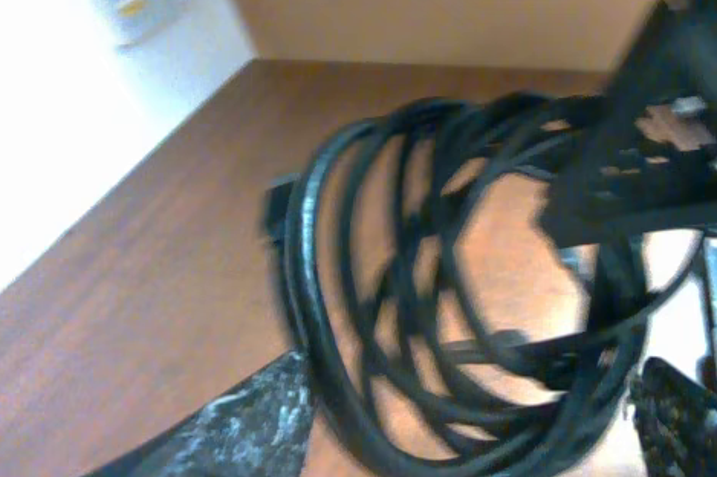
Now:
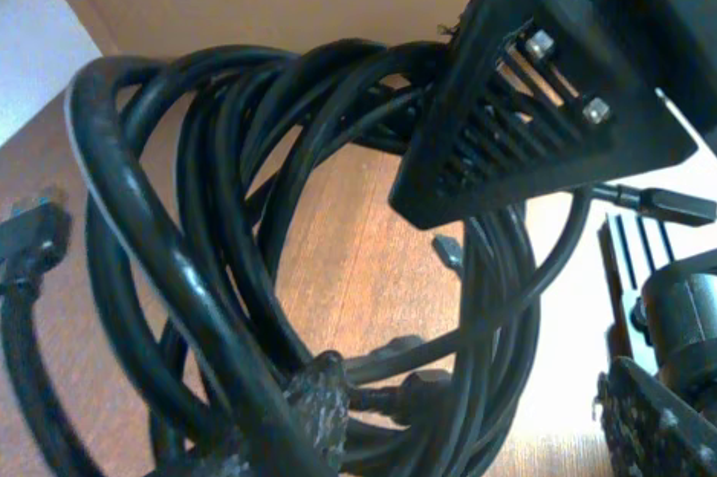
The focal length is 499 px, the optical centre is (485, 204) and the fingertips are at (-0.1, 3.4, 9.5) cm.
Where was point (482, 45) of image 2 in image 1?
[633, 103]
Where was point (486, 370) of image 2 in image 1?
[596, 373]
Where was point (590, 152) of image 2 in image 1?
[716, 198]
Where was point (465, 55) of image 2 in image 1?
[617, 111]
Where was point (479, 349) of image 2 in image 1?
[590, 354]
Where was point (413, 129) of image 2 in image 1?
[564, 164]
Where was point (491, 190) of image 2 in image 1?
[624, 220]
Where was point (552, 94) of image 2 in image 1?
[689, 147]
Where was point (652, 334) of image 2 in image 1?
out of view
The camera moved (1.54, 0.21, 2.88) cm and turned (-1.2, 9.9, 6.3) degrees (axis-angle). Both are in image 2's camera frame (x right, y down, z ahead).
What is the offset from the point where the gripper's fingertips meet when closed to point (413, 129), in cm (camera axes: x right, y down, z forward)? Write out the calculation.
In image 1: (564, 164)
Lens distortion: small
With the camera's turn undone = (564, 164) rotated by (1.2, -9.9, -6.3) degrees = (472, 150)
Disparity in x = 472 − 413 = 59 px
Pixels from centre = 472 − 485 = -13 px
Depth = (focal length × move right − pixels from centre × move ahead) ÷ disparity = (499 × 1.54 − (-13) × 2.88) ÷ 59 = (768.46 − (-37.44)) ÷ 59 = 805.9 ÷ 59 = 13.7 cm
Right of the camera = (x − centre x) × depth ÷ focal length = (413 − 485) × 13.7 ÷ 499 = -2.0 cm
Down from the camera = (y − centre y) × depth ÷ focal length = (129 − 204) × 13.7 ÷ 499 = -2.1 cm
From the fingertips = (right, down, depth) − fingertips = (-2.0, -2.1, 13.7) − (-0.1, 3.4, 9.5) = (-1.9, -5.5, 4.2) cm
Between the fingers? no
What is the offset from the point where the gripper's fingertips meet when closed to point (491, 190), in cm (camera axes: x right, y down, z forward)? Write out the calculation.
In image 1: (624, 220)
Lens distortion: small
With the camera's turn undone = (624, 220) rotated by (1.2, -9.9, -6.3) degrees = (535, 199)
Disparity in x = 535 − 491 = 44 px
Pixels from centre = 535 − 485 = 50 px
Depth = (focal length × move right − pixels from centre × move ahead) ÷ disparity = (499 × 1.54 − 50 × 2.88) ÷ 44 = (768.46 − 144) ÷ 44 = 624.46 ÷ 44 = 14.2 cm
Right of the camera = (x − centre x) × depth ÷ focal length = (491 − 485) × 14.2 ÷ 499 = 0.2 cm
Down from the camera = (y − centre y) × depth ÷ focal length = (190 − 204) × 14.2 ÷ 499 = -0.4 cm
From the fingertips = (right, down, depth) − fingertips = (0.2, -0.4, 14.2) − (-0.1, 3.4, 9.5) = (0.3, -3.8, 4.7) cm
Between the fingers? no
